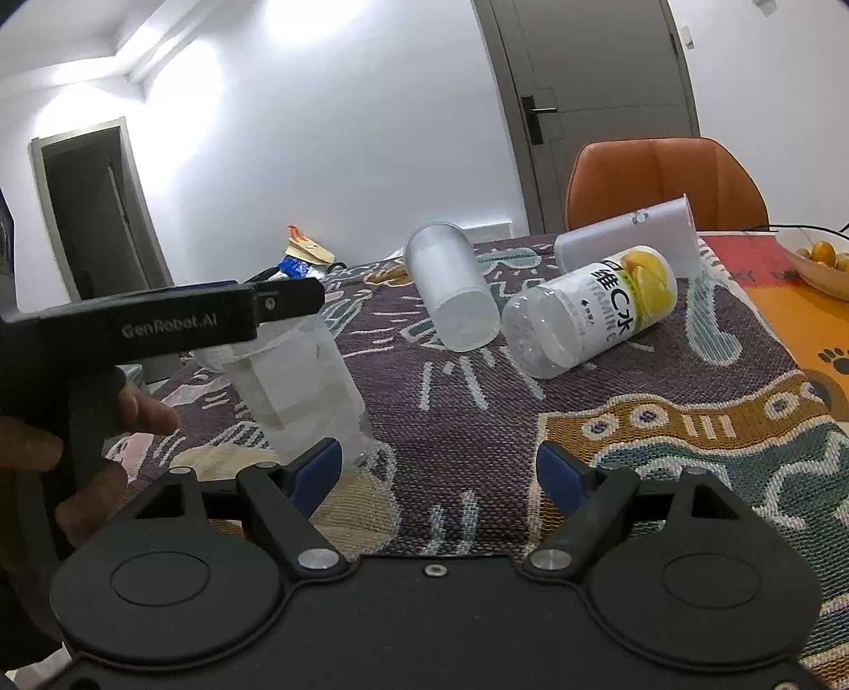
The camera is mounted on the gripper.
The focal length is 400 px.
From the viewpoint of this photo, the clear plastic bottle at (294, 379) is eighteen centimetres away.
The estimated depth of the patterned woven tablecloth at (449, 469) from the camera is twenty-one centimetres.
